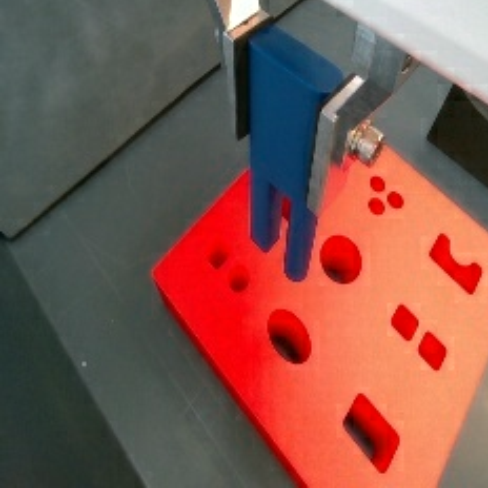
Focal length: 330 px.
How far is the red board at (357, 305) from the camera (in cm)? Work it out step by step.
Actual size ≈ 23.0 cm
Opposite edges: (255, 421), (450, 202)
Apparent size = √((450 − 255)² + (421 − 202)²) = 293 px
Depth = focal length × actual size / apparent size = 330 × 23.0 / 293 = 25.9 cm
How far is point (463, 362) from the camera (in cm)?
25.0
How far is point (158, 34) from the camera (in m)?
0.389
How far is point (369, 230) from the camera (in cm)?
29.3
